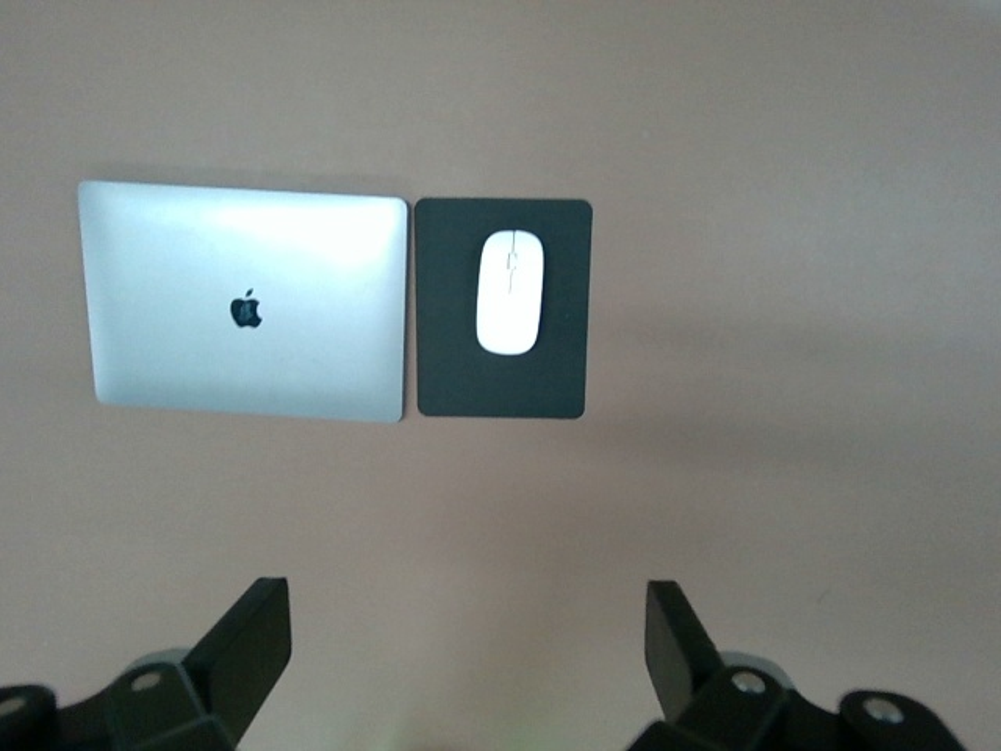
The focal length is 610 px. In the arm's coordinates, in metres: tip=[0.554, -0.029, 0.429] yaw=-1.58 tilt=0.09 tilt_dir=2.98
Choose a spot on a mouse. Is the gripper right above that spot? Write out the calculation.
Mouse: pixel (510, 293)
Going straight down, the gripper lands at: (500, 367)
Offset right in the picture ≈ 0.011 m
Offset up in the picture ≈ 0.071 m
Picture right, in the arm's axes = (cos(yaw), sin(yaw)) = (cos(-1.58), sin(-1.58)) = (-0.009, -1.000)
Picture up, in the arm's axes = (-sin(yaw), cos(yaw)) = (1.000, -0.009)
Move = offset right × picture right + offset up × picture up = 0.011 × (-0.009, -1.000) + 0.071 × (1.000, -0.009) = (0.071, -0.012) m
New position = tip + move = (0.554, -0.029) + (0.071, -0.012) = (0.625, -0.041) m
Length of the move = √(0.071² + (-0.012)²) = 0.072 m
Lined up (within 0.02 m)? 0.072 ≥ 0.02, so no
